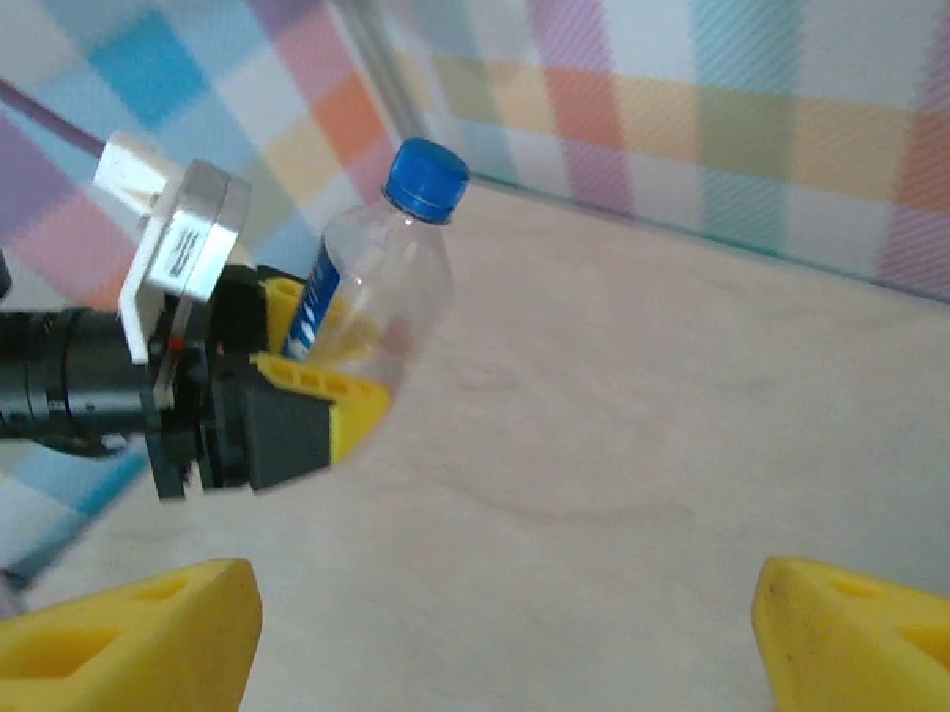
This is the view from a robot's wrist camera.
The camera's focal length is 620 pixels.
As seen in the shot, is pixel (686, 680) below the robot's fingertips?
yes
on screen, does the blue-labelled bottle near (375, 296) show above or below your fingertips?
above
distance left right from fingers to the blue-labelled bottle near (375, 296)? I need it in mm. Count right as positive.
-52
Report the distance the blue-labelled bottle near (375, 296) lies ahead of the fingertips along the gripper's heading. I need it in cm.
17.2
